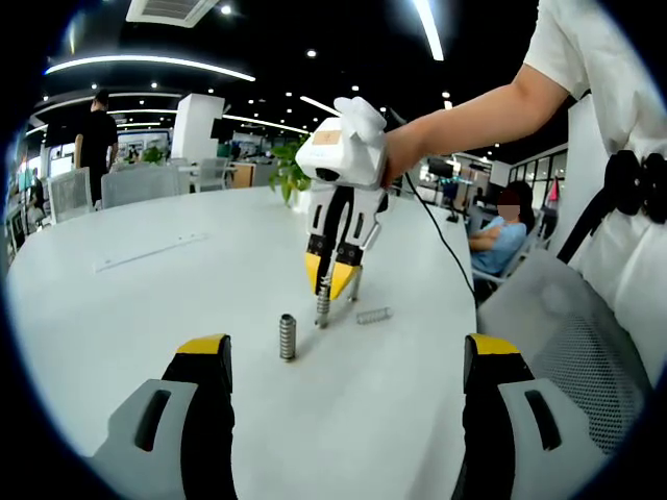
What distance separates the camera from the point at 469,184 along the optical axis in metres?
4.22

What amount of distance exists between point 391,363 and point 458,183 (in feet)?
16.37

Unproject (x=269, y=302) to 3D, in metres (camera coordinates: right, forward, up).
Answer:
(-0.102, 0.287, -0.081)

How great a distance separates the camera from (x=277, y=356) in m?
0.20

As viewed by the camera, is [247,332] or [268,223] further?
[268,223]

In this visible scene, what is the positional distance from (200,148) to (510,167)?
26.036ft

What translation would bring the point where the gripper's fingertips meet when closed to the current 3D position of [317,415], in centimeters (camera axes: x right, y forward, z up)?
(-2.6, 3.2, -8.8)

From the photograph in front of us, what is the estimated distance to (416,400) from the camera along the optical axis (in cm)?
16.9

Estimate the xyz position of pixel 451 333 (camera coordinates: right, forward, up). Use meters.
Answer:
(0.156, 0.272, -0.129)

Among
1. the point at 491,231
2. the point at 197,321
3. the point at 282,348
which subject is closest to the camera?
the point at 282,348

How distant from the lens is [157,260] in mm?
309

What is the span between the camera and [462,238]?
83.9cm

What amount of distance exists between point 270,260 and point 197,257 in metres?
0.15

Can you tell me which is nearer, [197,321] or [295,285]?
[197,321]

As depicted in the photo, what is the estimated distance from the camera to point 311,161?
17.6 centimetres

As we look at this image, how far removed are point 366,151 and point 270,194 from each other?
3.258 feet

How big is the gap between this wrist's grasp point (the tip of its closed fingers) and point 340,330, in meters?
0.15

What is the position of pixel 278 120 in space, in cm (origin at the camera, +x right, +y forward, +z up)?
(-187.4, 551.6, 361.3)

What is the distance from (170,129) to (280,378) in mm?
6822

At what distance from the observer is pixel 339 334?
9.93 inches

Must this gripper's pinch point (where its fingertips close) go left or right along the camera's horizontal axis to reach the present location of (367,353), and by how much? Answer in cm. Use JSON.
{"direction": "right", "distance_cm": 2.4}

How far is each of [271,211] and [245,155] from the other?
5.76 m

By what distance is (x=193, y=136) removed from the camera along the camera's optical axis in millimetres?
4058

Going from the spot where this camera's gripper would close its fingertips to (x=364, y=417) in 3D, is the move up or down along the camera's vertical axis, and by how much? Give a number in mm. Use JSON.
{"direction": "down", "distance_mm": 94}

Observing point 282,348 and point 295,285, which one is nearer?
point 282,348

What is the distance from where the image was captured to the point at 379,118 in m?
0.16

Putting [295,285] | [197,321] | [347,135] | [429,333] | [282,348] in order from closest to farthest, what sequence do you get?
1. [347,135]
2. [282,348]
3. [197,321]
4. [429,333]
5. [295,285]
